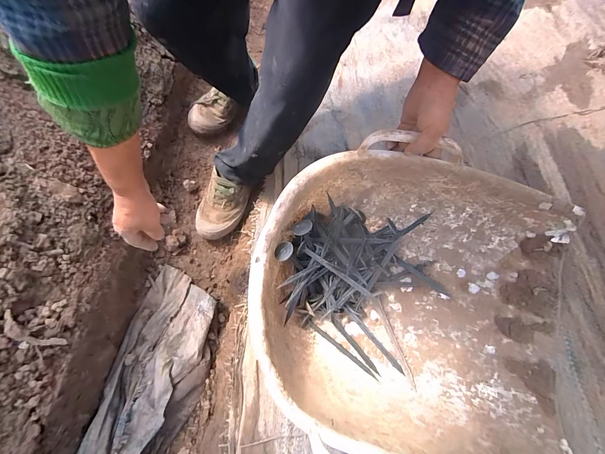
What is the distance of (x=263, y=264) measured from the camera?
40.2 centimetres

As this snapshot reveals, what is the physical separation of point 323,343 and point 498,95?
2.000 ft

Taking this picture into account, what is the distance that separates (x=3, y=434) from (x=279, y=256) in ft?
1.377

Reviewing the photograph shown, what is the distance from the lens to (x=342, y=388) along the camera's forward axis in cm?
44.2

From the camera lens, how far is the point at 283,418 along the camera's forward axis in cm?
46.0

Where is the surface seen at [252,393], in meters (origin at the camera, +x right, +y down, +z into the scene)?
(-0.084, 0.282, 0.488)

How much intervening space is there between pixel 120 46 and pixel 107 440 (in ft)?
1.857

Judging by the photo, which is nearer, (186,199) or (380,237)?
(380,237)

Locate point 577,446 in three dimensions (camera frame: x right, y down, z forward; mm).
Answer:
(336, 268, 351)

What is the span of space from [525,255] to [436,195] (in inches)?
5.75

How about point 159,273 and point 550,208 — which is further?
point 159,273

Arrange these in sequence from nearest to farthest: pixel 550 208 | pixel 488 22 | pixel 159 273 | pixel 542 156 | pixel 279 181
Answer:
pixel 488 22 < pixel 550 208 < pixel 542 156 < pixel 159 273 < pixel 279 181

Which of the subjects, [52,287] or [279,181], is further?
[279,181]

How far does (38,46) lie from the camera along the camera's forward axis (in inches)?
8.91

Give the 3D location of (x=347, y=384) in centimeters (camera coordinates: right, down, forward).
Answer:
(7.1, 24.7, 45.1)

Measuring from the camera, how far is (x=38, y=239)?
17.32 inches

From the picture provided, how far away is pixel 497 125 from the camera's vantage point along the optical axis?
0.567 m

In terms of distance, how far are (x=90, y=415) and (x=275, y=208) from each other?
479 mm

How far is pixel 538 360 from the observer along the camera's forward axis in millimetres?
374

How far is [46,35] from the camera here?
219mm

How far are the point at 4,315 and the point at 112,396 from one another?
217 mm

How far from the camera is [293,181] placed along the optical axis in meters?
0.425

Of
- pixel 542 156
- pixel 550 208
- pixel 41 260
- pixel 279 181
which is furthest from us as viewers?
pixel 279 181
